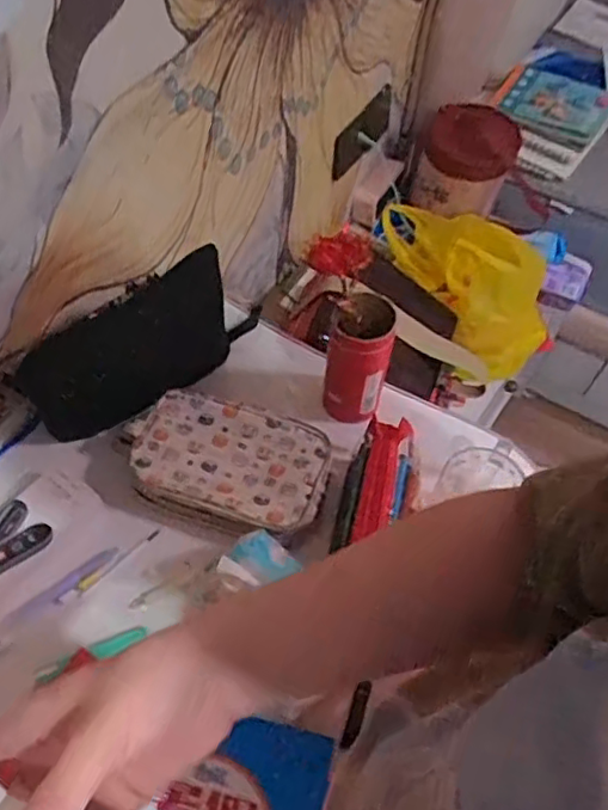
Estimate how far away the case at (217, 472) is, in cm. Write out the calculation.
Opposite edges: (126, 429), (325, 493)
True size across the view ≈ 22.7 cm
Size in the image = sqrt((325 - 126)^2 + (493 - 429)^2) = 209 px
Focal length ≈ 690 px
Distance from the camera = focal length * true size / size in the image = 690 * 22.7 / 209 = 74.9 cm
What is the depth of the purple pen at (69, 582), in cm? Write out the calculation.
Opposite edges: (26, 618), (120, 551)
True size across the view ≈ 12.0 cm
Size in the image = sqrt((120 - 26)^2 + (618 - 551)^2) = 115 px
Distance from the camera = focal length * true size / size in the image = 690 * 12.0 / 115 = 72.0 cm
